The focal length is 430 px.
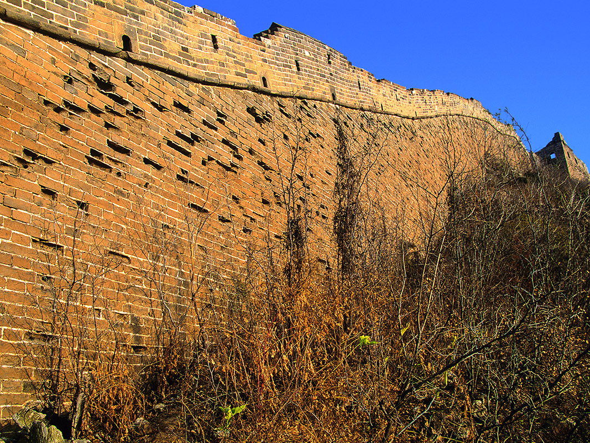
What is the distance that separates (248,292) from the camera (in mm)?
4890

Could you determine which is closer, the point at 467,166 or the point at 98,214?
the point at 98,214

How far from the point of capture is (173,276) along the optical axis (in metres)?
4.48

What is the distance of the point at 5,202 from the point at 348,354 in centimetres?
333

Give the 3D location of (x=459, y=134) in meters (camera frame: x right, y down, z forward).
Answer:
(6.05, -3.21, 15.89)

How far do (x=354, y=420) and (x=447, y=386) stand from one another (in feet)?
4.27

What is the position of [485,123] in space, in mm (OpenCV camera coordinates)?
(8095, -4147, 18323)

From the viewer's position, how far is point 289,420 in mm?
3684

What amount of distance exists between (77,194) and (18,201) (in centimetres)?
50

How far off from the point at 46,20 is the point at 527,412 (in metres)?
5.93

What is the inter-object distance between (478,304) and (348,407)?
248 centimetres

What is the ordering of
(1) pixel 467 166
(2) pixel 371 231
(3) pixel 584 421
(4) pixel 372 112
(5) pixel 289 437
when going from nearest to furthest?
(5) pixel 289 437, (3) pixel 584 421, (2) pixel 371 231, (4) pixel 372 112, (1) pixel 467 166

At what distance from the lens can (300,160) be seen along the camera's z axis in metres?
7.10

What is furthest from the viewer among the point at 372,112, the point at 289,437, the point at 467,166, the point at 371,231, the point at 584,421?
the point at 467,166

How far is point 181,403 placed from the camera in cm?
383

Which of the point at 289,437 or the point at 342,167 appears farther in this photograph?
the point at 342,167

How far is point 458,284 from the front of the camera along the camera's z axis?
5.79 m

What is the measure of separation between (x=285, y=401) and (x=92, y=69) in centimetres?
376

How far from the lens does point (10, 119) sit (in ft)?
11.5

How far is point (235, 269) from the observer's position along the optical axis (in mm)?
5202

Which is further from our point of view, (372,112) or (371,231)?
(372,112)

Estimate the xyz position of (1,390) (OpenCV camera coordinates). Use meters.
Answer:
(-2.11, 1.21, 3.01)

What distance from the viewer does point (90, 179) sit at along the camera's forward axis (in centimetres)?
398
